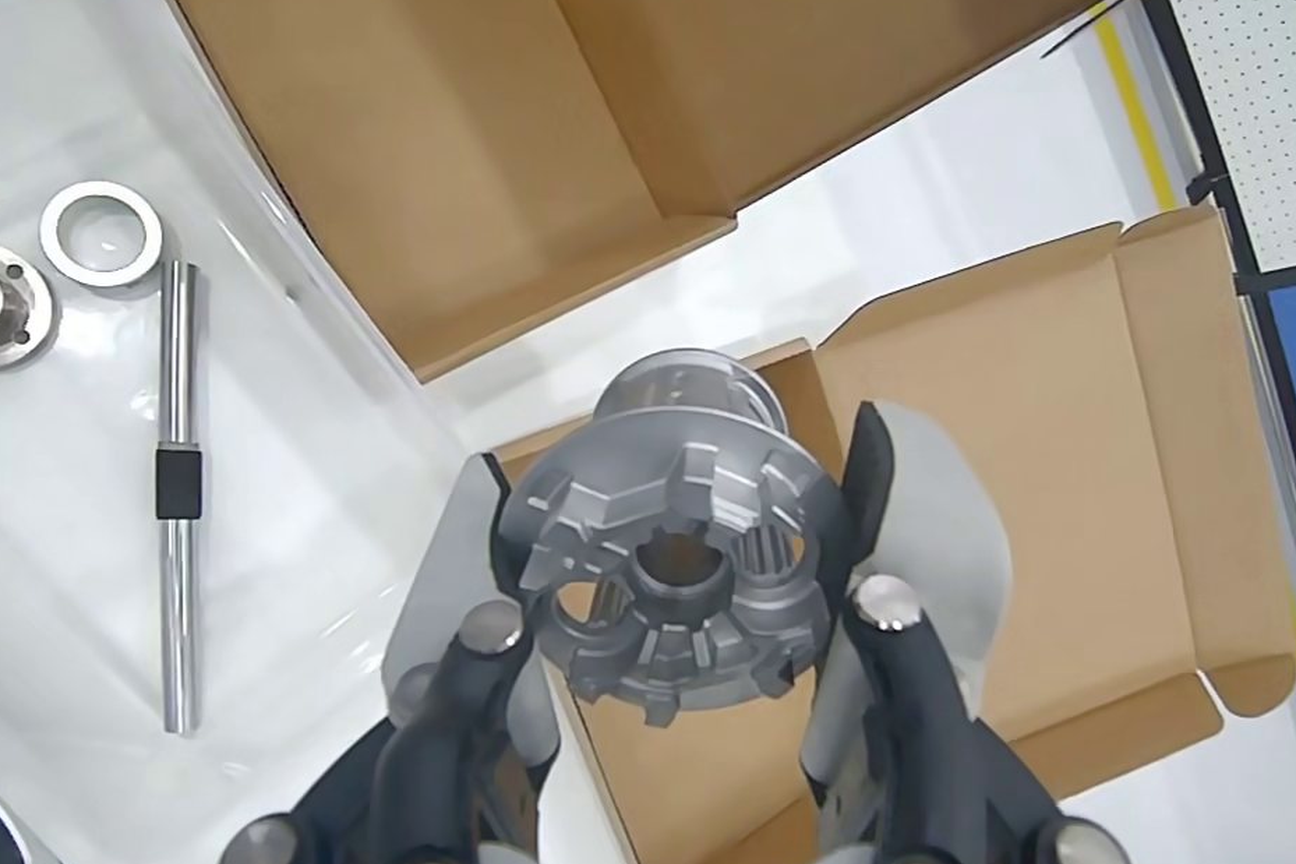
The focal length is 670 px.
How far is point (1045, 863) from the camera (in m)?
0.065
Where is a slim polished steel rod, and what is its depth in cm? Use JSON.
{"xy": [177, 514], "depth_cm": 30.6}
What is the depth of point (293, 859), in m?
0.065
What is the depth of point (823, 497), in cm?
10.6
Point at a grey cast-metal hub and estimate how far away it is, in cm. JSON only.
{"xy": [668, 554], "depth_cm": 11.2}
